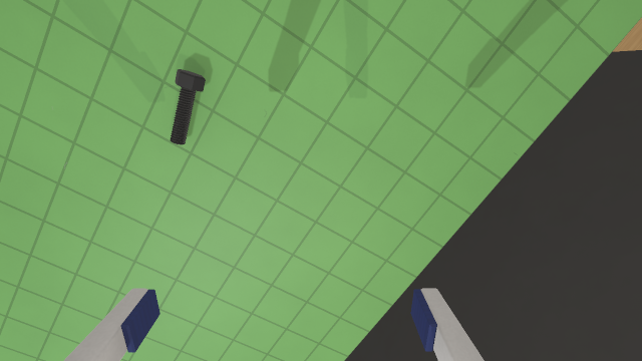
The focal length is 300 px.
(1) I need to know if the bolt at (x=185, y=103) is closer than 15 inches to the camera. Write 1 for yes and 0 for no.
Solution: 1
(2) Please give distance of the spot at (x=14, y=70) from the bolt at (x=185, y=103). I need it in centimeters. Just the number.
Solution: 8.9
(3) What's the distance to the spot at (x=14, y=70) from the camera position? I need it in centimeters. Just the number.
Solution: 15.6
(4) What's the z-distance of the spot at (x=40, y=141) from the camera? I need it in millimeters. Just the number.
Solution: 168
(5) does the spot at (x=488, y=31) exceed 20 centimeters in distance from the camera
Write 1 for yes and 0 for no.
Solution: 0
